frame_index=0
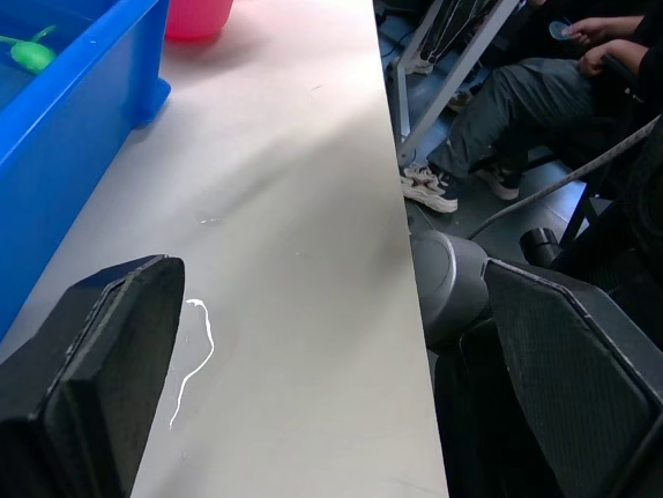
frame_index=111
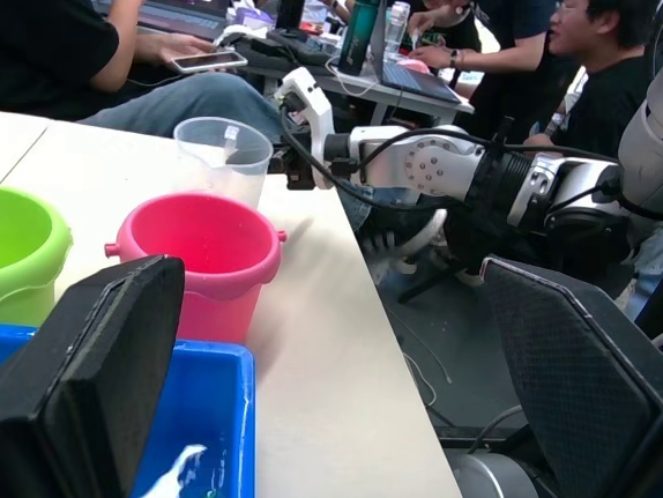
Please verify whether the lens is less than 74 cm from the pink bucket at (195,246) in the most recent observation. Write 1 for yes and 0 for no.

1

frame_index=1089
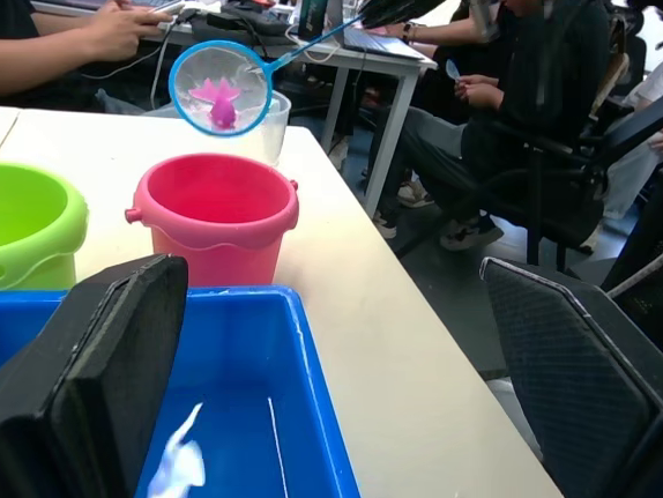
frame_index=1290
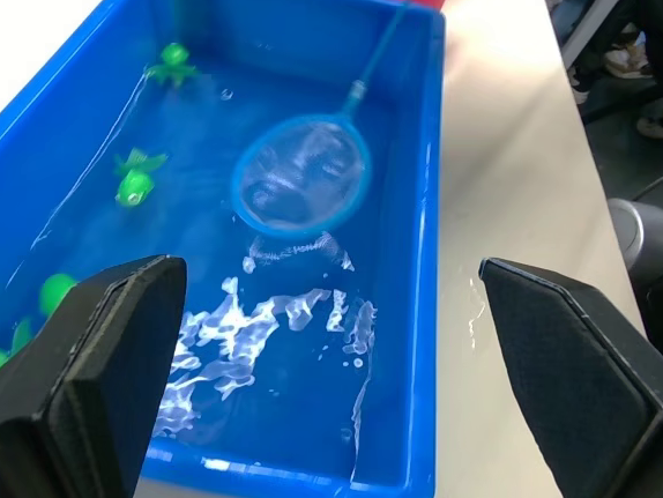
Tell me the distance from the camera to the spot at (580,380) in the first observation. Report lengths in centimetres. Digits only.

6.6

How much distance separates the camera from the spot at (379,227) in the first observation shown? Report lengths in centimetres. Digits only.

26.8

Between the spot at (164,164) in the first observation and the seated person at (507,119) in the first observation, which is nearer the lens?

spot at (164,164) in the first observation

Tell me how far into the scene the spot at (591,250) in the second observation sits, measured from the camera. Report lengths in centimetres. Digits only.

34.6

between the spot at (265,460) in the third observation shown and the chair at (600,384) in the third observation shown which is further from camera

spot at (265,460) in the third observation shown

